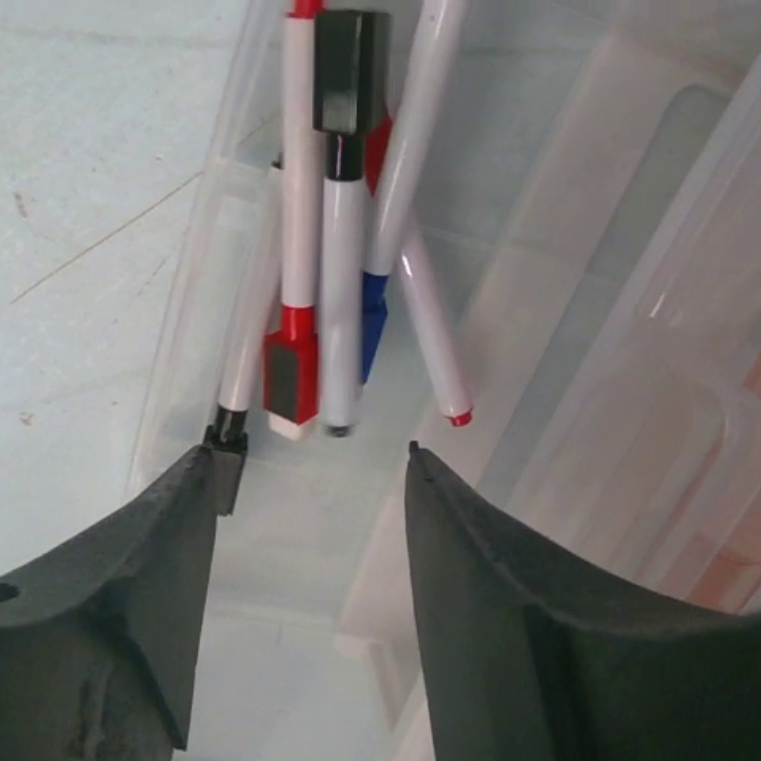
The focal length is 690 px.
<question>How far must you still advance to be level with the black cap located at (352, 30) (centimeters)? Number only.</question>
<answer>6.0</answer>
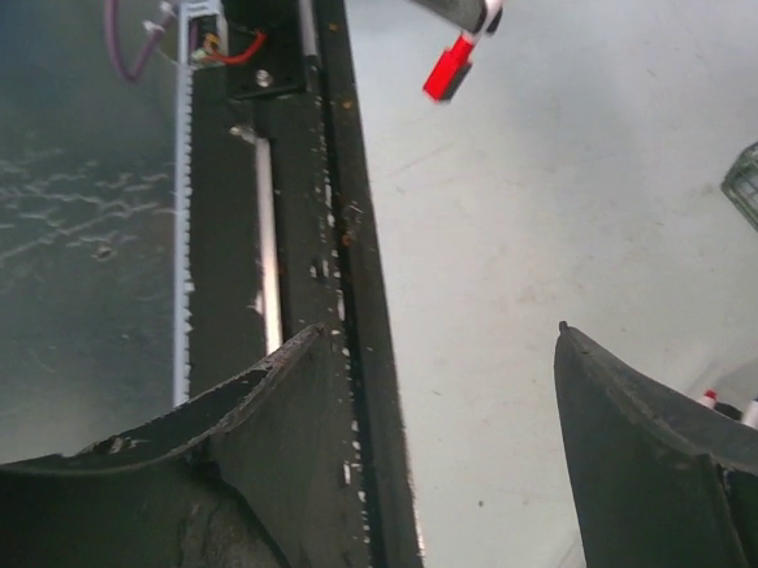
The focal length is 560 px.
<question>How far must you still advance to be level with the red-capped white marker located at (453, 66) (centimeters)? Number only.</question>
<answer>16.0</answer>
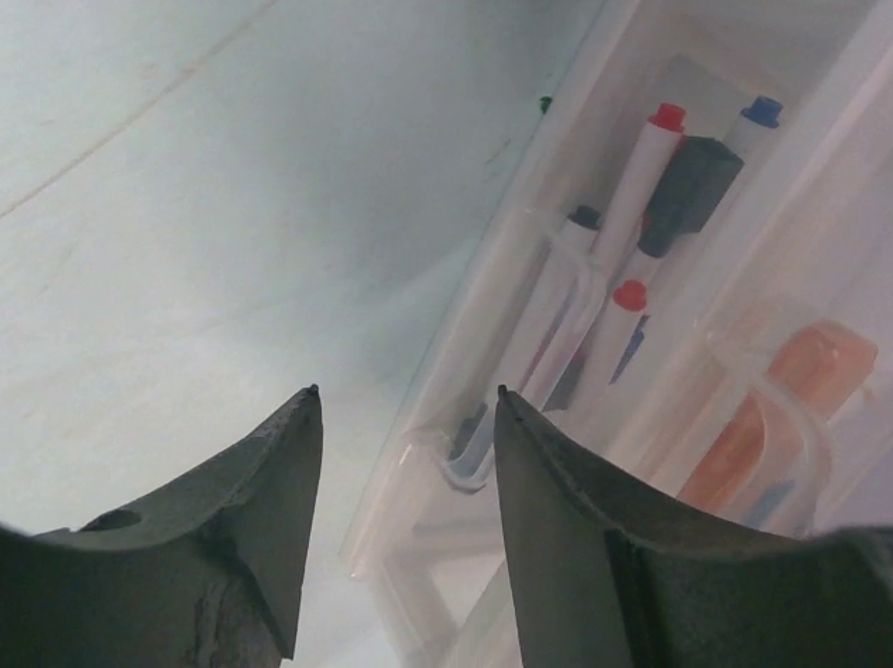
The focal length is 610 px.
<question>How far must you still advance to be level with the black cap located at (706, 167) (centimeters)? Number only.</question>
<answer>5.1</answer>
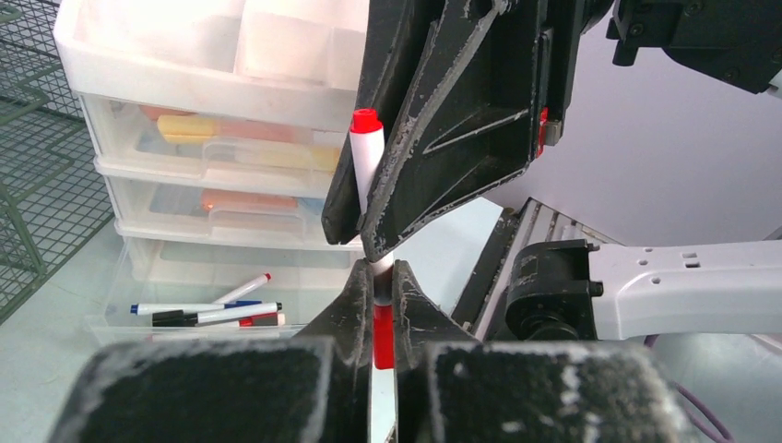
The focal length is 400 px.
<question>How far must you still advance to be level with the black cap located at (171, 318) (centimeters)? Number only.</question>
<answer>6.5</answer>
